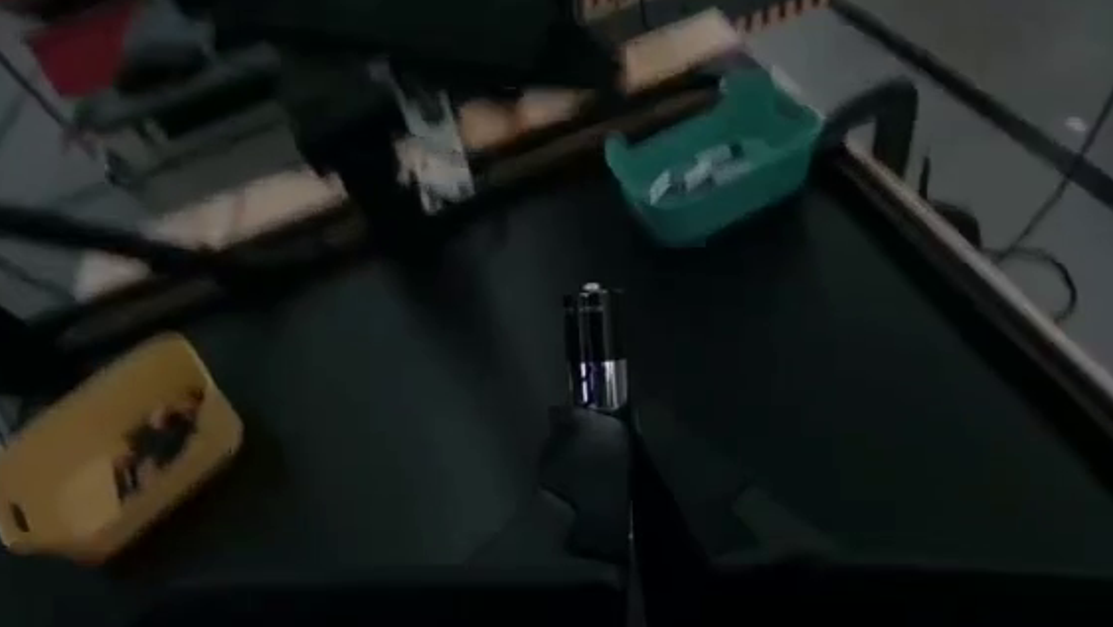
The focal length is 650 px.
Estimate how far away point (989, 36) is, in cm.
190.5
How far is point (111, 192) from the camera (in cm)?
249.9
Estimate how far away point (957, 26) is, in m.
1.97
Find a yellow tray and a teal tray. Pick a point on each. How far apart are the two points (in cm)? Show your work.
Yellow tray: pixel (62, 515), depth ≈ 47.4 cm
Teal tray: pixel (760, 119), depth ≈ 54.6 cm
Difference in the image plane ≈ 62.6 cm
Depth difference = 54.6 − 47.4 = 7.2 cm
Distance = √(difference in the image plane² + depth difference²) = √(62.6² + 7.2²) = 63.0 cm
